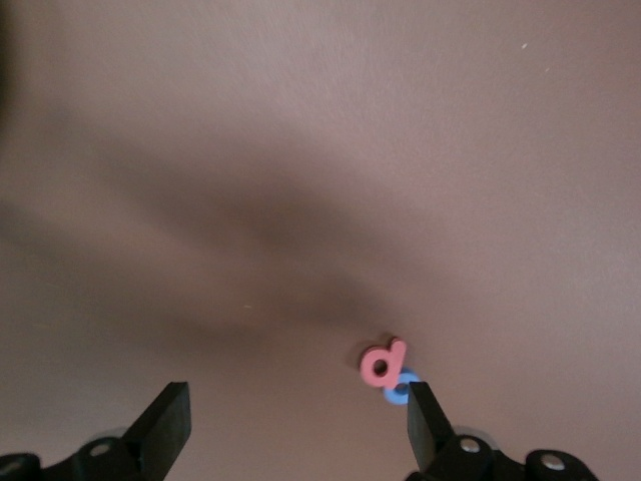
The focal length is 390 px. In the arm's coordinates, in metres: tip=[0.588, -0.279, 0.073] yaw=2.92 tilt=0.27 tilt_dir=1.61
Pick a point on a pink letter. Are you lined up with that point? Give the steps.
Pink letter: pixel (382, 365)
Where the gripper would land: (296, 301)
Error right in the picture ≈ 0.054 m
Error up in the picture ≈ -0.047 m
Picture right, in the arm's axes = (cos(yaw), sin(yaw)) = (cos(2.92), sin(2.92)) = (-0.976, 0.220)
Picture up, in the arm's axes = (-sin(yaw), cos(yaw)) = (-0.220, -0.976)
Move = error right * picture right + error up * picture up = 0.054 * (-0.976, 0.220) + (-0.047) * (-0.220, -0.976) = (-0.042, 0.058) m
New position = tip + move = (0.588, -0.279) + (-0.042, 0.058) = (0.546, -0.221) m
Distance to move = sqrt((-0.042)^2 + 0.058^2) = 0.072 m
Lined up (within 0.02 m)? 0.072 >= 0.02, so no
